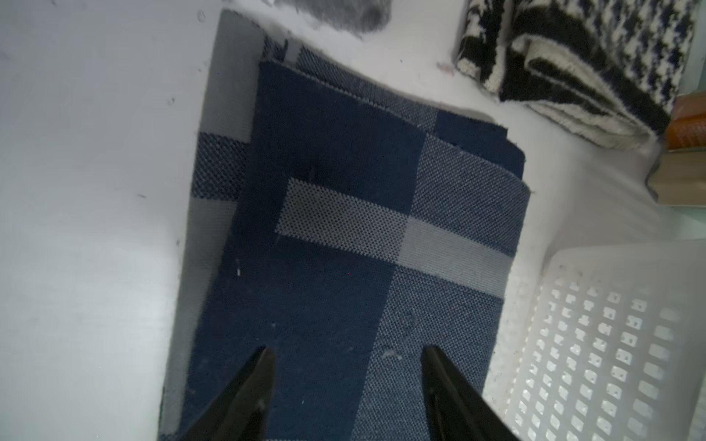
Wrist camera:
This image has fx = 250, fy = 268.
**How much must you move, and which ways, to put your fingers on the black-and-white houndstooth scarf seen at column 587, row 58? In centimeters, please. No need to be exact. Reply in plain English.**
Getting the fingertips onto the black-and-white houndstooth scarf seen at column 587, row 58 requires moving 16 cm right, 10 cm up and 12 cm forward.

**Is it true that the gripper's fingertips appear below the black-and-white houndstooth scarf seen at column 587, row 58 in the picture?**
Yes.

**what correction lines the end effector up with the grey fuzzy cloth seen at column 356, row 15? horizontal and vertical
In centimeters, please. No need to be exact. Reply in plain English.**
Depth aside, aligning with the grey fuzzy cloth seen at column 356, row 15 needs a move of 0 cm right and 12 cm up.

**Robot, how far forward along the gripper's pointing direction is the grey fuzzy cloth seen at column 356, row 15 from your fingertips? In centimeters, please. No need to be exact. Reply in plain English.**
Measured along the approach axis, the fingertips are short of the grey fuzzy cloth seen at column 356, row 15 by 12 cm.

